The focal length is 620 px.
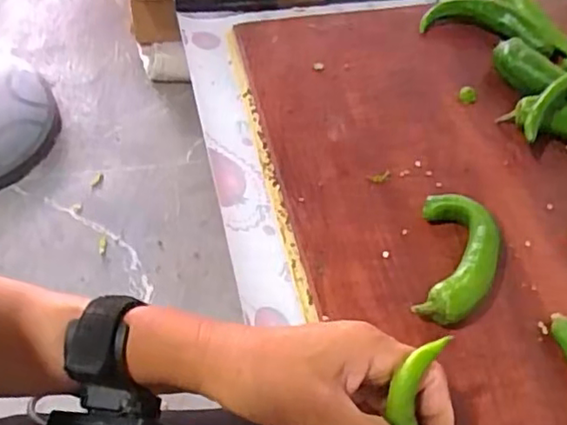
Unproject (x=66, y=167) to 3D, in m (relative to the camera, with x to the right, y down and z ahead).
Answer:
(-0.467, -0.094, 1.356)

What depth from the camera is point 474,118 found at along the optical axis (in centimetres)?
53.1

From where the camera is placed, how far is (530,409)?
37.6 centimetres

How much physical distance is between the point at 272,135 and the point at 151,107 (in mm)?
1067

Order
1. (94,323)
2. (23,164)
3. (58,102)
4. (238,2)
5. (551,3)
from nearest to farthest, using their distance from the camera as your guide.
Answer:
(94,323) < (238,2) < (551,3) < (23,164) < (58,102)

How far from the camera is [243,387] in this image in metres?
0.296

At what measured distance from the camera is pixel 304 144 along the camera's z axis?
49.8cm

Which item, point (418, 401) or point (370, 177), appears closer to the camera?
point (418, 401)

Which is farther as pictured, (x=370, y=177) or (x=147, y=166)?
(x=147, y=166)

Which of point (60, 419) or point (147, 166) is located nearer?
point (60, 419)

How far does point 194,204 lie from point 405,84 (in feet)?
2.773

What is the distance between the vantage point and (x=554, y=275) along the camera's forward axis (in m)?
0.435

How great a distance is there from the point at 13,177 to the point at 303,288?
1070mm

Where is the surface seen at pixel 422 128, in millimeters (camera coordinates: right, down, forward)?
(111, -66, 516)

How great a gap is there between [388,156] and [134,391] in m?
0.270

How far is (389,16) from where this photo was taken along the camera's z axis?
605 millimetres

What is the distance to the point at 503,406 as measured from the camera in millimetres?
376

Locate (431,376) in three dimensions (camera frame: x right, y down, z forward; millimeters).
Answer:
(75, 83, 308)

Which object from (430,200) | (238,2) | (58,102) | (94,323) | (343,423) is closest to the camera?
(343,423)

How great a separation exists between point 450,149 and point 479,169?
0.095 ft

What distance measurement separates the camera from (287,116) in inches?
20.33

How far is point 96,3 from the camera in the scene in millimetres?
1725

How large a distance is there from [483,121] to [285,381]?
326 mm
